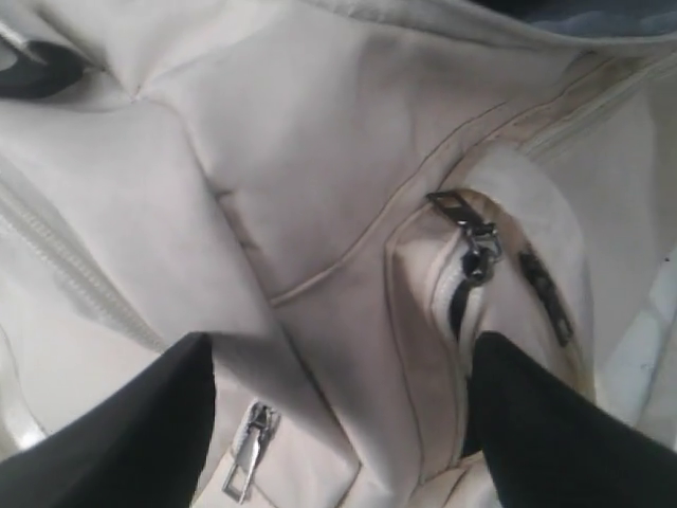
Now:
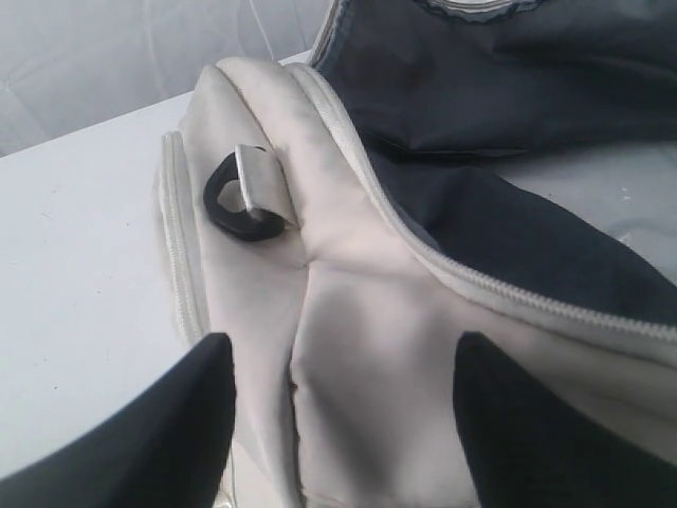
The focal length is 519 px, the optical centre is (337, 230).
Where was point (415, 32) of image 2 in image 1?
out of view
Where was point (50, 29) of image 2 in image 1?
out of view
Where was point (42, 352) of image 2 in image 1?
out of view
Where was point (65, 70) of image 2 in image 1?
out of view
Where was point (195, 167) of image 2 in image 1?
out of view
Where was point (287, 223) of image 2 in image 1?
moved
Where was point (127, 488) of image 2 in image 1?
on the gripper
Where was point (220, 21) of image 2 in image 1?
out of view
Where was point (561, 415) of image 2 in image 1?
on the gripper
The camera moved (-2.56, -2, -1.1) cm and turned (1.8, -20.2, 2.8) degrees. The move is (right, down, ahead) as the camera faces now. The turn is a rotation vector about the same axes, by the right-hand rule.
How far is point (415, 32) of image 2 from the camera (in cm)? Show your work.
Match in image 1: out of view, so can't triangulate
Depth ≈ 39.0 cm
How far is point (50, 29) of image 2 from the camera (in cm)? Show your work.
Match in image 1: out of view, so can't triangulate
Depth ≈ 60.8 cm
